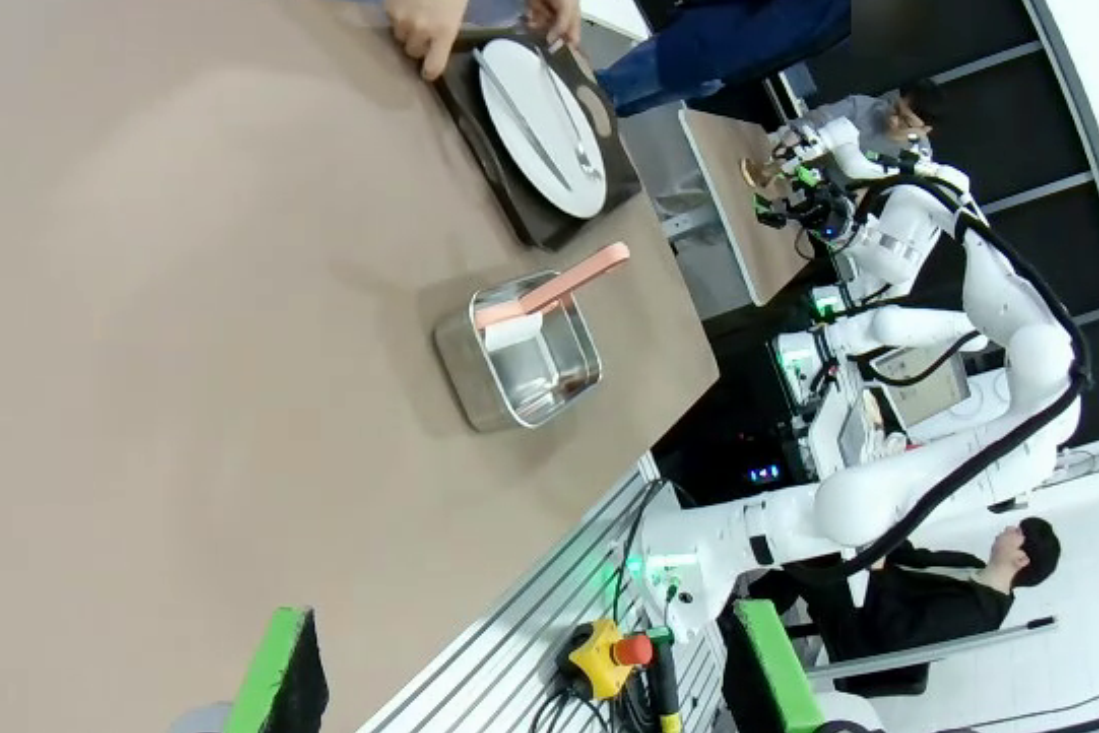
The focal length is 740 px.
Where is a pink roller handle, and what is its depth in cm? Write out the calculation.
Pixel: (608, 256)
Endpoints: (478, 326), (627, 252)
Size in pixels = sqrt((627 - 478)^2 + (326 - 252)^2) = 166 px
Physical size: about 14.2 cm
Depth = focal length * physical size / size in pixels = 740 * 14.2 / 166 = 63.3 cm
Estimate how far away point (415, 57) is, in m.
0.73
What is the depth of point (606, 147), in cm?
105.4
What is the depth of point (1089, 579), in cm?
262.5
